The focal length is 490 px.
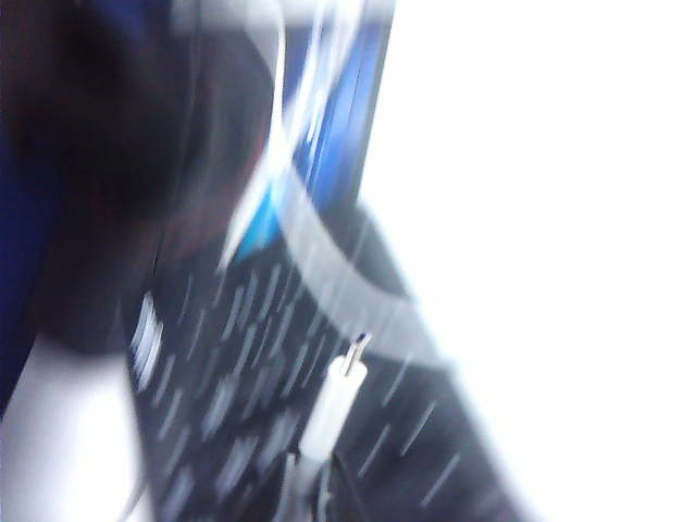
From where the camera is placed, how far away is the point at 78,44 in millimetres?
237

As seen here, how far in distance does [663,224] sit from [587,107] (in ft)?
0.230

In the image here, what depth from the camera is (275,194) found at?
265 mm

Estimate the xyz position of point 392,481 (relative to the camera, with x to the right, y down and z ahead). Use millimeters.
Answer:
(13, 81, 184)

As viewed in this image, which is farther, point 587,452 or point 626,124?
point 626,124

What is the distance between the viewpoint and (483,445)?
0.591ft

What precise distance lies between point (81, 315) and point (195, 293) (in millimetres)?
100

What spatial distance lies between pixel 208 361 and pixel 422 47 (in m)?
0.214

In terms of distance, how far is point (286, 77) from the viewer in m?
0.309

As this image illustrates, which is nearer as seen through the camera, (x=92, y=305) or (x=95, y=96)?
(x=95, y=96)

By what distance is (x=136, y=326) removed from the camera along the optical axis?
24.5 cm

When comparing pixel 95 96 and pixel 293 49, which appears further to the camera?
pixel 293 49

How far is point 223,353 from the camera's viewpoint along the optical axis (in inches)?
8.74

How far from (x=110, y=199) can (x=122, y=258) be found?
0.040 metres

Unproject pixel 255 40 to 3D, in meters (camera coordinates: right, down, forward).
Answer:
(-0.068, -0.148, 0.332)

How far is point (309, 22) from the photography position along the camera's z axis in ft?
1.055

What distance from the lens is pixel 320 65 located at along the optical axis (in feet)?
0.997
